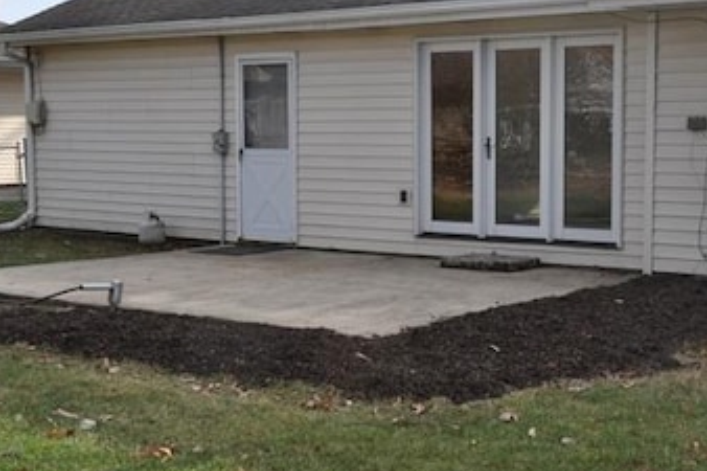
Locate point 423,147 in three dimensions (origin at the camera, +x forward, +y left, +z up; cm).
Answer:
(1127, -68, 85)

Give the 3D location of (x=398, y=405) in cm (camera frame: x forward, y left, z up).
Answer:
(561, -22, -82)

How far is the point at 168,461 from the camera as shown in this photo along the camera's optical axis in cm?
479

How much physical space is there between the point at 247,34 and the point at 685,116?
498 centimetres

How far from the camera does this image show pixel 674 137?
9528 mm

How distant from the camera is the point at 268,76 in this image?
12532mm

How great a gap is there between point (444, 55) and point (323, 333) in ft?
15.0

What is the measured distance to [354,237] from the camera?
1192cm

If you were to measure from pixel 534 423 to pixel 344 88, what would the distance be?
7.12 meters

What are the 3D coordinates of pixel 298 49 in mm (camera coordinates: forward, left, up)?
(12142, 565, 1925)

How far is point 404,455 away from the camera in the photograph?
4736 mm

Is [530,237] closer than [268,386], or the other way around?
[268,386]

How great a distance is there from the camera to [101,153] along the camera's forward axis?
47.0ft

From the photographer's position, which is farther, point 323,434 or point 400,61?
point 400,61

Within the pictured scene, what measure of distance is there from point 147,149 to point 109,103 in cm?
83

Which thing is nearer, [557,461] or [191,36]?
[557,461]

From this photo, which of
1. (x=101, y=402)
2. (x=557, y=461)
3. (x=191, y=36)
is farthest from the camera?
(x=191, y=36)

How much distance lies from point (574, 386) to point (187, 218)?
26.8 ft

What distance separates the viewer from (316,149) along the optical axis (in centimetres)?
1209

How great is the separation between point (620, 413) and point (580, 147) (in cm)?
526

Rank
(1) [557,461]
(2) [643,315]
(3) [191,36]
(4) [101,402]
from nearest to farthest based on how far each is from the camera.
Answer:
1. (1) [557,461]
2. (4) [101,402]
3. (2) [643,315]
4. (3) [191,36]

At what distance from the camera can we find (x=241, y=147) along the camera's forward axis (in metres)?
12.8

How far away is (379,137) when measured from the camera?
11.6 metres
